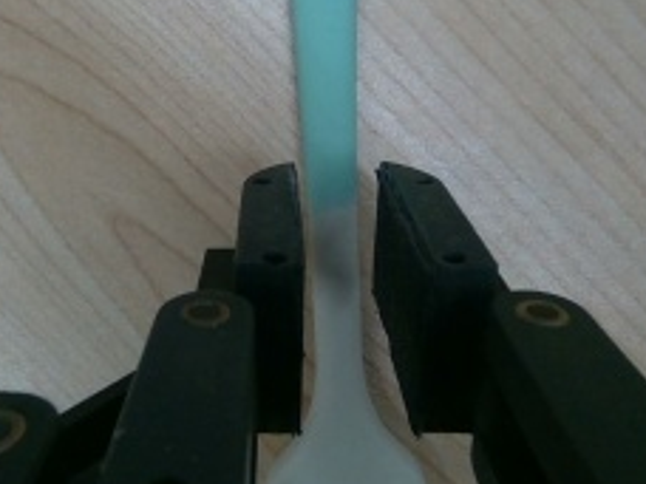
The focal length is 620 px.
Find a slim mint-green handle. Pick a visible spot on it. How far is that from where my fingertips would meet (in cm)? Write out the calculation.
Where the fingertips would meet: pixel (333, 210), depth ≈ 11.2 cm
Slim mint-green handle: pixel (330, 103), depth ≈ 11.4 cm
Ahead = object depth − fingertip depth = 11.4 − 11.2 = 0.2 cm
Right of the fingertips ≈ -0.1 cm
Down from the fingertips ≈ -2.0 cm
Distance = √(ahead² + right² + down²) = √(0.2² + (-0.1)² + (-2.0)²) = 2.0 cm
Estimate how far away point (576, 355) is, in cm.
6.3
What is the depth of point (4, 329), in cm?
12.3
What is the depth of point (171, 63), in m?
0.12
